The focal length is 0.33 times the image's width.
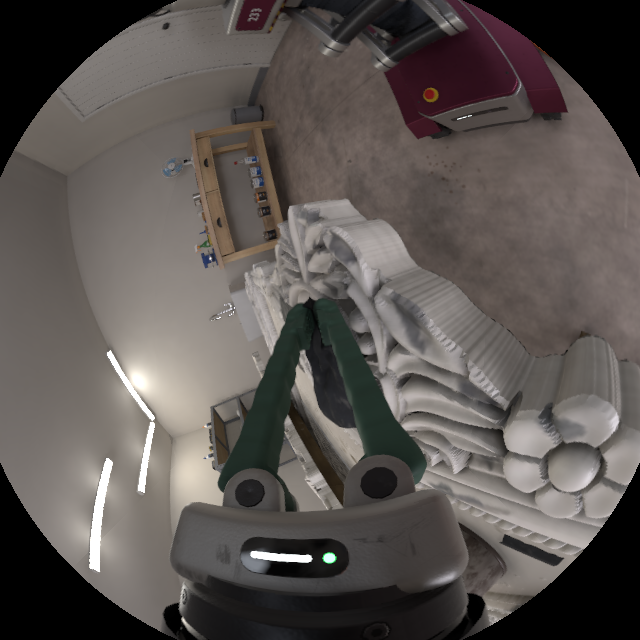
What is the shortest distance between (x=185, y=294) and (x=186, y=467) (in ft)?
7.673

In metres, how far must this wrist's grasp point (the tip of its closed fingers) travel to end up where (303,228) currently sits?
0.083

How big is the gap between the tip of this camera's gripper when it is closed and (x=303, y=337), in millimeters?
37

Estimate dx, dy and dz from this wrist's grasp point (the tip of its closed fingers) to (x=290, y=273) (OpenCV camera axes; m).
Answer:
(-0.033, -0.056, 0.091)

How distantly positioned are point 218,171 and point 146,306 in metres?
1.835

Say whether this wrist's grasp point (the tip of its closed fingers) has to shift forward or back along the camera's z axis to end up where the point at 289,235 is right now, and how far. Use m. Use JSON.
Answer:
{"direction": "forward", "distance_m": 0.048}

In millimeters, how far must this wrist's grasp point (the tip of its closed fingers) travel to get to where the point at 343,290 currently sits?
33

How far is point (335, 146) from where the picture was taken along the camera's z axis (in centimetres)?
102.1

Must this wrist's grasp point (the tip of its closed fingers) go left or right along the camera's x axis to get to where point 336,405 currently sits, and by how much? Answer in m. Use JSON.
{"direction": "right", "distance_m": 0.020}

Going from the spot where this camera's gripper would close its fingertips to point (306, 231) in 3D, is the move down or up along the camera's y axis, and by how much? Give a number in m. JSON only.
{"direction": "up", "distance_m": 0.076}

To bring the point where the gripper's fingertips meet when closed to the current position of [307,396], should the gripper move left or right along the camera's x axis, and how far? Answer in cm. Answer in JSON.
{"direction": "left", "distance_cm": 3.9}

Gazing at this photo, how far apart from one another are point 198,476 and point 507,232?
346.9 centimetres

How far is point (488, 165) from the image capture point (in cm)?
40.8

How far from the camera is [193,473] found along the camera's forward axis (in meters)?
1.897

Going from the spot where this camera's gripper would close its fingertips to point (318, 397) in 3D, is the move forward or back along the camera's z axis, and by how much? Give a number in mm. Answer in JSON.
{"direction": "forward", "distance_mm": 27}

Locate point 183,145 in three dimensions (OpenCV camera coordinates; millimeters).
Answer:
(-1647, -2106, 1535)

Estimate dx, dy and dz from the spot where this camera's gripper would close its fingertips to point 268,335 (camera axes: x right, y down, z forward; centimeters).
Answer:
(-19.7, 6.4, 63.6)

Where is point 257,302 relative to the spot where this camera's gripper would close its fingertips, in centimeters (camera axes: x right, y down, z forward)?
(-23.4, -6.3, 60.8)

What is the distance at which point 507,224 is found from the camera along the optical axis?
0.457 m

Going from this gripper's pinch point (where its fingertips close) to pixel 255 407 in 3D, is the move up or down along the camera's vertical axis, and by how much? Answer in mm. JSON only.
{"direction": "down", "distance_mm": 40}
